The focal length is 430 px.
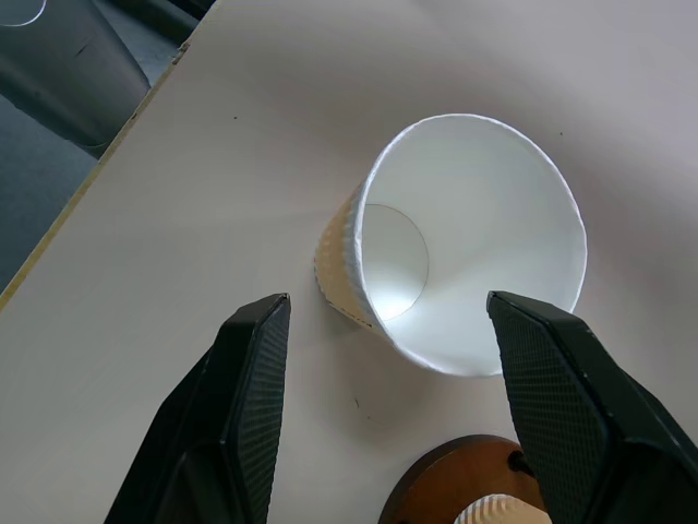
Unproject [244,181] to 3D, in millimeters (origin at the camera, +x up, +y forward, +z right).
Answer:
(35, 185, -43)

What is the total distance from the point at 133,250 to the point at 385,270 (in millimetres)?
107

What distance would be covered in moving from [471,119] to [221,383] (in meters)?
0.10

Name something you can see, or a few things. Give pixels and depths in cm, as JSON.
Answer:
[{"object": "loose paper cup", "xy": [465, 246], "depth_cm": 18.0}]

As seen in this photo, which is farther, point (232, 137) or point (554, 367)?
point (232, 137)

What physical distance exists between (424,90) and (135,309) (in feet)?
0.55

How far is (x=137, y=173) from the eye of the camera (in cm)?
17.1

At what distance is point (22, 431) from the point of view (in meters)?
0.15

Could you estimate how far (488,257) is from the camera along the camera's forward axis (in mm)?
168

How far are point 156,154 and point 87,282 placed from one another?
57 millimetres

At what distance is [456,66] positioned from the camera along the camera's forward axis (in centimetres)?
22.3

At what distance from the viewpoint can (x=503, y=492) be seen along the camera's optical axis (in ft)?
0.66

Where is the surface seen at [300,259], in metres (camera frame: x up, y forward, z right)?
(0.001, 0.190, -0.019)

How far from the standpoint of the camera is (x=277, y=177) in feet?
0.62

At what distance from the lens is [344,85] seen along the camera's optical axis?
0.665 feet

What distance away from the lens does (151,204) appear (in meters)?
0.17

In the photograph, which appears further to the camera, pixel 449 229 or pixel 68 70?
pixel 68 70

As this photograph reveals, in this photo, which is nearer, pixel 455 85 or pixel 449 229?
pixel 449 229
